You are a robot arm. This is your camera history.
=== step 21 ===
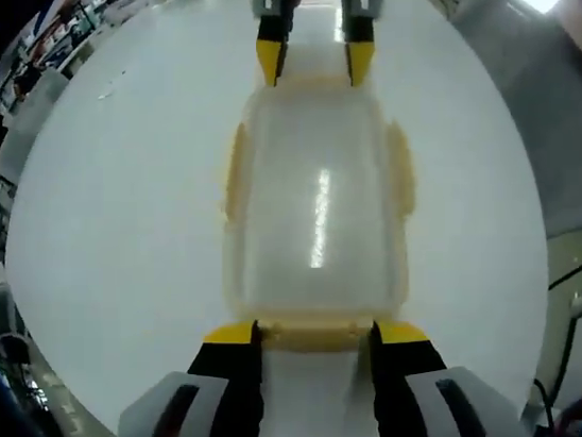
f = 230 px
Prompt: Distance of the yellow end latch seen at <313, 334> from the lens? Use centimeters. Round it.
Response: 11

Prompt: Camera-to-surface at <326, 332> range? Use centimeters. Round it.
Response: 11

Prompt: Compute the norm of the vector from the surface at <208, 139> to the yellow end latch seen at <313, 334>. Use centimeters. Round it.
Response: 16

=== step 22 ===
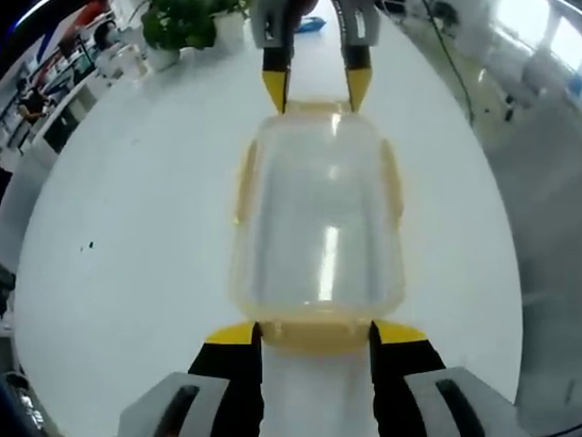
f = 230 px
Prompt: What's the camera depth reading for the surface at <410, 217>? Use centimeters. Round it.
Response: 21

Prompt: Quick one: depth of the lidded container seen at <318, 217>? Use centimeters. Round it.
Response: 21

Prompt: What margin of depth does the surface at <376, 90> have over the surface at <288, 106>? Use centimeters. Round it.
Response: 11

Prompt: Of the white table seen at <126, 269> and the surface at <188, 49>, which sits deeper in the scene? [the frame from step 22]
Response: surface at <188, 49>

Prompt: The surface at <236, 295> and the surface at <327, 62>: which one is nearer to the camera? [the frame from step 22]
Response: surface at <236, 295>

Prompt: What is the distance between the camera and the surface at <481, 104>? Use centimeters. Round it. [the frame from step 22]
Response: 140

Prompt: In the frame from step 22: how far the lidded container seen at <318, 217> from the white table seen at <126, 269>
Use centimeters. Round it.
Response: 24

